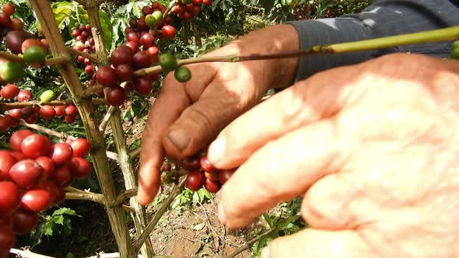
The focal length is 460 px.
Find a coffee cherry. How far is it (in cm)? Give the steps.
Location: (36, 200)
Endpoints: (21, 201), (50, 199)
Apparent span = √((50 − 21)² + (201 − 199)²) = 29 px
Actual span ≈ 1.5 cm
Depth = focal length × actual span ÷ apparent span = 460 × 1.5 ÷ 29 = 23.8 cm
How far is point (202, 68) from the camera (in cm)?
30.2
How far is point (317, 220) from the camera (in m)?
0.22
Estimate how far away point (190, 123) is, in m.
0.26
